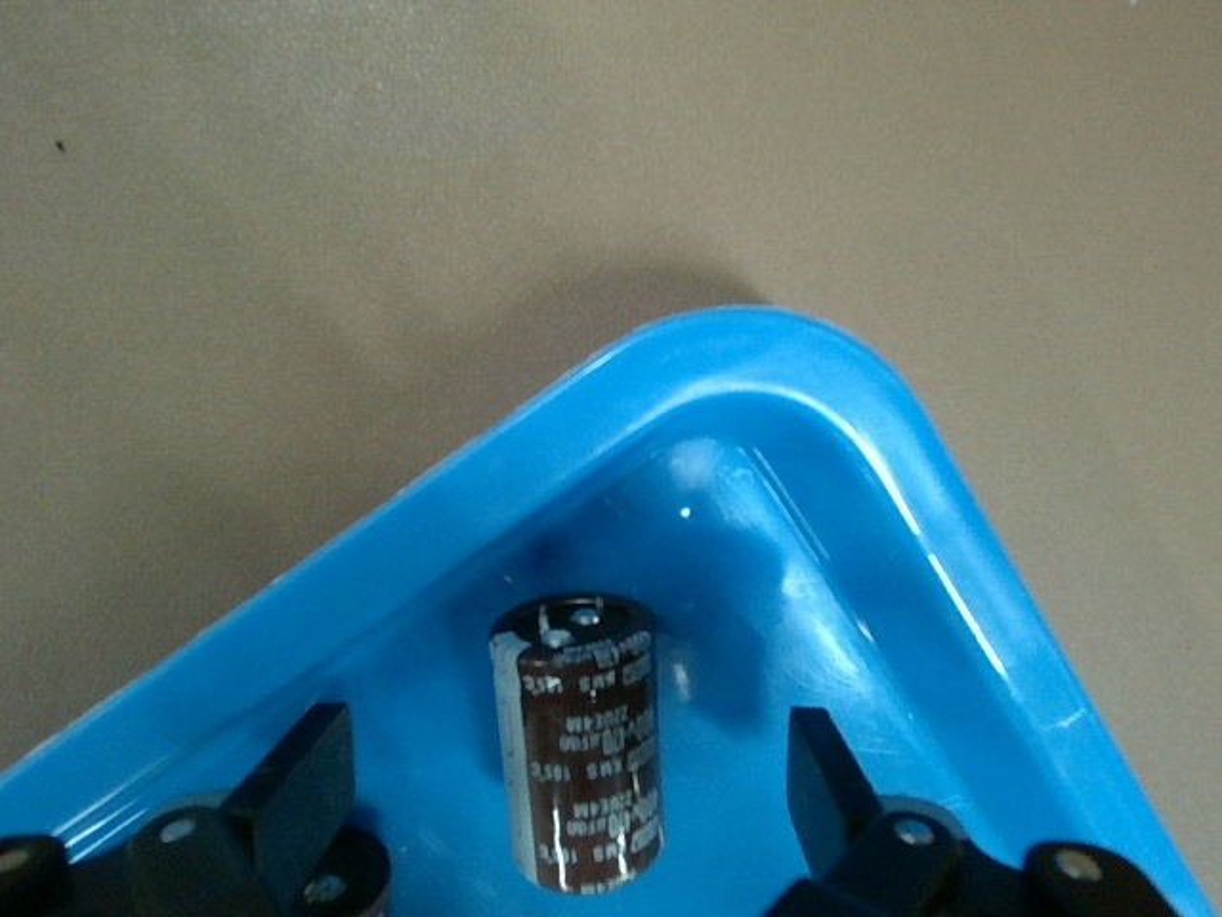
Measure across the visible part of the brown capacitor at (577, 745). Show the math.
Real span ~ 2.8 cm
Opposite edges: (501, 748), (657, 742)
Apparent span = sqrt((657 - 501)**2 + (748 - 742)**2) = 156 px
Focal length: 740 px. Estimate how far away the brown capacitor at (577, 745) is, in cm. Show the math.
Distance = focal length * real span / apparent span = 740 * 2.8 / 156 = 13.3 cm
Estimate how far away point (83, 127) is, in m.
0.13
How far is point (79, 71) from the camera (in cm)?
12.4
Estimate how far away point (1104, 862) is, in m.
0.09
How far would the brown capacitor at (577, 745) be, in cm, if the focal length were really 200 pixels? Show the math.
Distance = focal length * real span / apparent span = 200 * 2.8 / 156 = 3.6 cm
